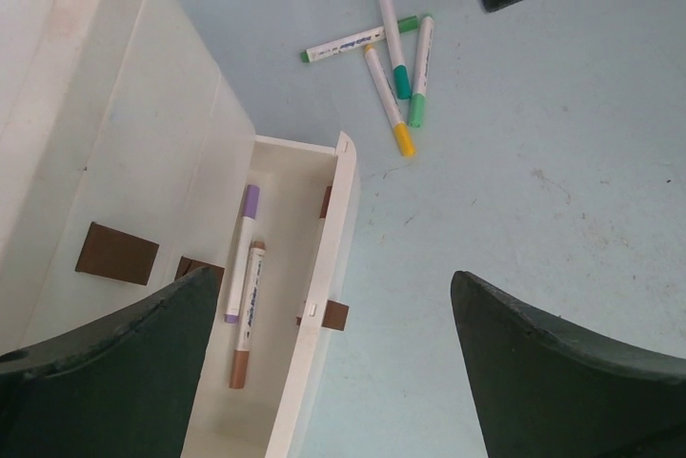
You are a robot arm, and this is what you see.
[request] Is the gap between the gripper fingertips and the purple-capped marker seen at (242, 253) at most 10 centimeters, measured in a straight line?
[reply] no
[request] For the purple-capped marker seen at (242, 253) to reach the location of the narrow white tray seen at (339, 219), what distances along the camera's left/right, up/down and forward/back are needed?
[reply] 8.4 centimeters to the right, then 2.7 centimeters up, then 6.0 centimeters back
